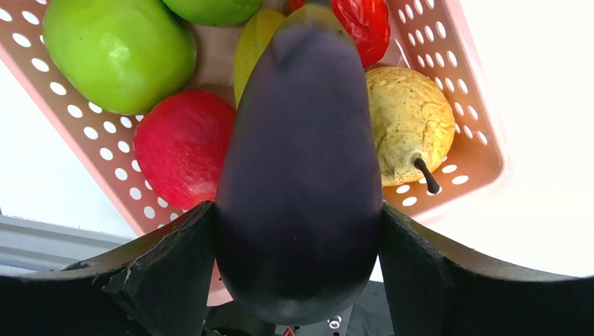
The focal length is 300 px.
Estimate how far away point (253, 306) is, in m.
0.116
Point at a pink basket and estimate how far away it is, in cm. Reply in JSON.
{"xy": [484, 140], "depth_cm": 15.5}
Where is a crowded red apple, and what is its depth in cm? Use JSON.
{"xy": [182, 147], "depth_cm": 17.3}
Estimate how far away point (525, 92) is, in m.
0.209
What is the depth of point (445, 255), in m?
0.079
